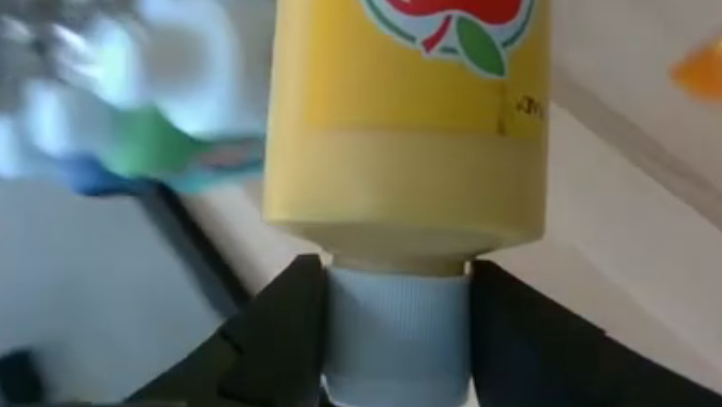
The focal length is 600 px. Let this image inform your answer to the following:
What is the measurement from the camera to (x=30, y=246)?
273.4 cm

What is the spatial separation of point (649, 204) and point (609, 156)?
0.024m

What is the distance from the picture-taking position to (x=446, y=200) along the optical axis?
0.281 feet

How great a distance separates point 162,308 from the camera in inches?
82.68

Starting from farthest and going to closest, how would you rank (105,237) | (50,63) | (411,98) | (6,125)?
1. (105,237)
2. (50,63)
3. (6,125)
4. (411,98)

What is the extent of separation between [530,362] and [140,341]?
7.789ft

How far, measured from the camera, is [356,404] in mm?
95

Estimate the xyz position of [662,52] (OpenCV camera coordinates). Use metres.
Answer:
(0.115, -0.058, 0.229)

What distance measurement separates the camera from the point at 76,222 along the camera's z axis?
94.88 inches

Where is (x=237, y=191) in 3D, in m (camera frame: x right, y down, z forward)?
(-0.085, -0.008, 0.406)

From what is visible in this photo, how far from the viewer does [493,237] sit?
90 millimetres

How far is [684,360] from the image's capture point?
0.242m

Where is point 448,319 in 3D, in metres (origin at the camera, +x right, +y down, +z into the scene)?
(0.014, 0.018, 0.096)

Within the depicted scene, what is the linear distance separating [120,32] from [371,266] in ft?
0.399

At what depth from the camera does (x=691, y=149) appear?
0.228 meters

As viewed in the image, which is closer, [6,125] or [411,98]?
[411,98]

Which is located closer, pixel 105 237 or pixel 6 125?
pixel 6 125

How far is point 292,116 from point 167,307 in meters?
2.125

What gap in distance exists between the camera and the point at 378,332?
0.094 metres

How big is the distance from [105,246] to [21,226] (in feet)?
2.634

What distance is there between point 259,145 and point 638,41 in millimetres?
163

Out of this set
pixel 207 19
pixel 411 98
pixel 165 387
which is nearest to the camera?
pixel 165 387
